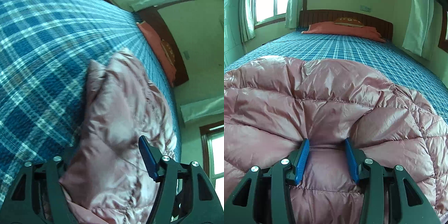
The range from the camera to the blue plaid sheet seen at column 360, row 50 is four hundred forty-six millimetres.
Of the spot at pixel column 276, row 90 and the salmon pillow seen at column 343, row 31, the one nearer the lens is the spot at pixel column 276, row 90.
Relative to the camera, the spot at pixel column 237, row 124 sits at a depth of ninety-eight millimetres.
